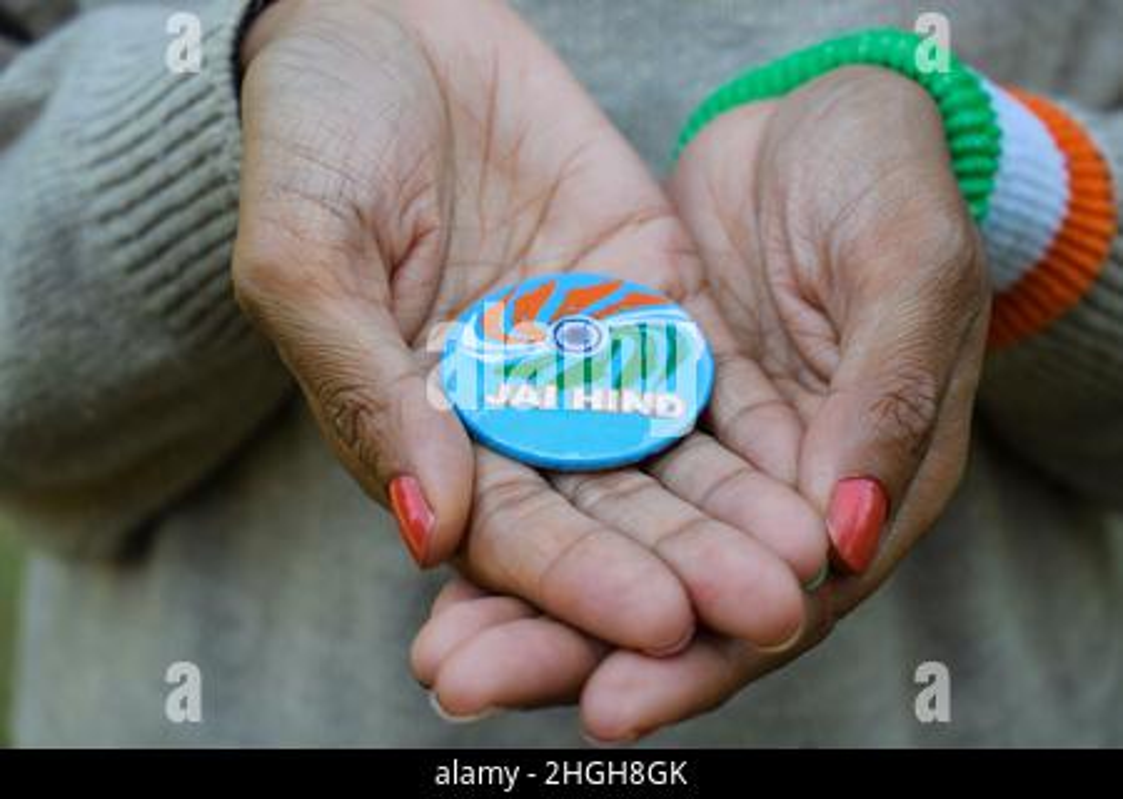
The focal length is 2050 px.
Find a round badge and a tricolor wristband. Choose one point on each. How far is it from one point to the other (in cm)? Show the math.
Round badge: at (577, 370), depth: about 39.6 cm
Tricolor wristband: at (991, 171), depth: about 42.8 cm
Difference across the image: about 9.7 cm
Depth difference = 42.8 - 39.6 = 3.2 cm
Distance = sqrt(difference across the image^2 + depth difference^2) = sqrt(9.7^2 + 3.2^2) = 10.2 cm
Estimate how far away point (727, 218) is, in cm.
44.3
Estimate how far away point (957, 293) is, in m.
0.376
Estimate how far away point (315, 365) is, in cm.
37.1
